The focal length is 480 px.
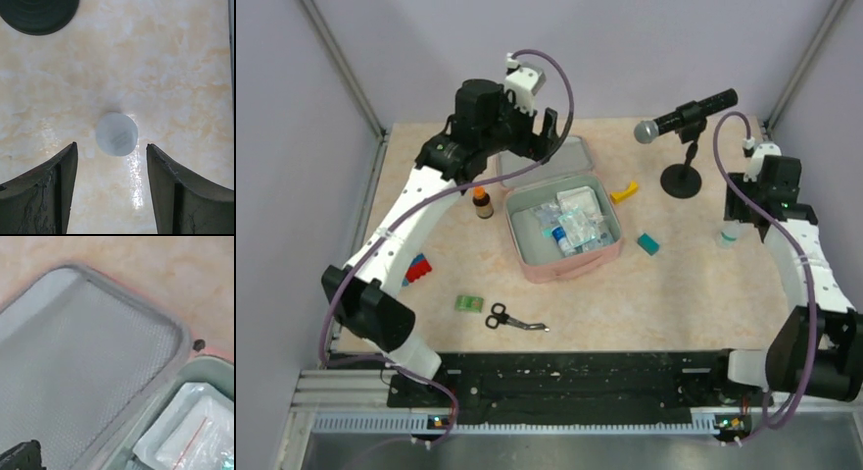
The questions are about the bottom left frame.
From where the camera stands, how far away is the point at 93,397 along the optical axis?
1.351 feet

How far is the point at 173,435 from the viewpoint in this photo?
1.413ft

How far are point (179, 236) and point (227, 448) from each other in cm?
26.1

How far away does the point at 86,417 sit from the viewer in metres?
0.403

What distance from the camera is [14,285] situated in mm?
548

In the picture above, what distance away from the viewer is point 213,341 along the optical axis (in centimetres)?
50.5

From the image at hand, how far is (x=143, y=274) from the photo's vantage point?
1.781 feet

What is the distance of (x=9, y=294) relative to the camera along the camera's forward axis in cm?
54.4

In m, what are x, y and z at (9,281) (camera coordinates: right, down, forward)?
(-0.116, -0.077, 0.550)

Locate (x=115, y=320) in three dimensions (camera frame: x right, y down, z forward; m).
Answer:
(0.000, -0.029, 0.451)

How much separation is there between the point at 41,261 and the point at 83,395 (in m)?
0.205

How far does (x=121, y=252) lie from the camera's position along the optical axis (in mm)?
556

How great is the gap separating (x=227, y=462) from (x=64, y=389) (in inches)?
6.15

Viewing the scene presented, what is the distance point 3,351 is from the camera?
0.483 meters

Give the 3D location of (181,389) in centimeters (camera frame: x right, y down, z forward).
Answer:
(6.2, 3.5, 45.1)
